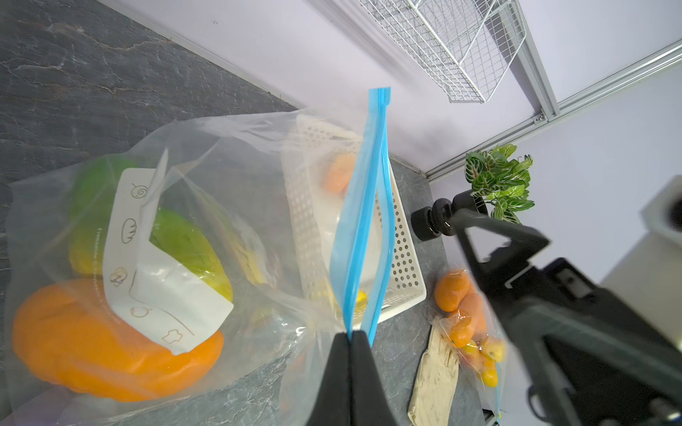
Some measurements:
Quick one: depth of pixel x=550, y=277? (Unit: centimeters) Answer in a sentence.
Along the camera's viewing axis, pixel x=550, y=277 is 16.2 centimeters out.
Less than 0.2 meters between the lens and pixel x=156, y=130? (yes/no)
no
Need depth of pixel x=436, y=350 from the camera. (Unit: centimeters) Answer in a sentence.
The depth of pixel x=436, y=350 is 57.9 centimeters.
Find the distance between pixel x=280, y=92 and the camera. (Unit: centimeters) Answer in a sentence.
The camera sees pixel x=280, y=92 at a depth of 53.3 centimeters.
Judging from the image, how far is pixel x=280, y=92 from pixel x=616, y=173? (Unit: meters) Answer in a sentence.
The estimated distance from pixel x=616, y=173 to pixel x=280, y=92 is 0.846 meters.
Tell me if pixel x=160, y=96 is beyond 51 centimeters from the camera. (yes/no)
no
